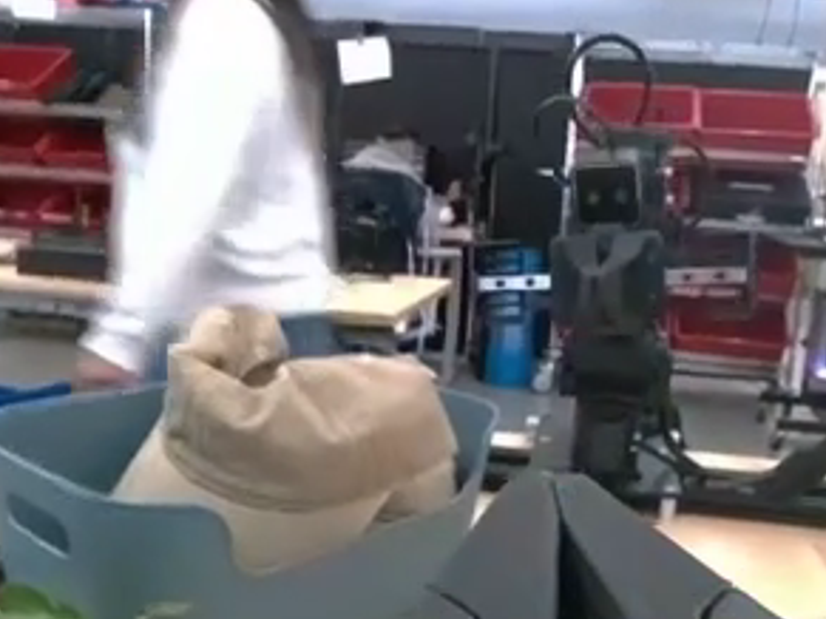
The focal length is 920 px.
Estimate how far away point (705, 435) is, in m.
3.918
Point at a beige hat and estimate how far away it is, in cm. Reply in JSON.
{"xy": [302, 444], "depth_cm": 45.3}
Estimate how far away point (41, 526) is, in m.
0.439
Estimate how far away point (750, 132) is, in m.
4.639
